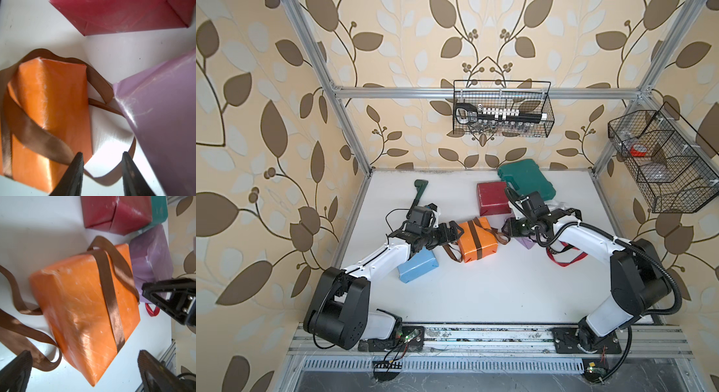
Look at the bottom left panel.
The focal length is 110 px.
Report the horizontal and vertical correction that brings the gripper in line with the orange paper-wrapped gift box at <78, 298>.
A) left 7 millimeters; down 37 millimeters
B) left 7 millimeters; up 37 millimeters
Answer:
B
Checking: how far is the orange paper-wrapped gift box at <78, 298> from my camera right now?
A) 107 millimeters
B) 72 millimeters
Answer:
A
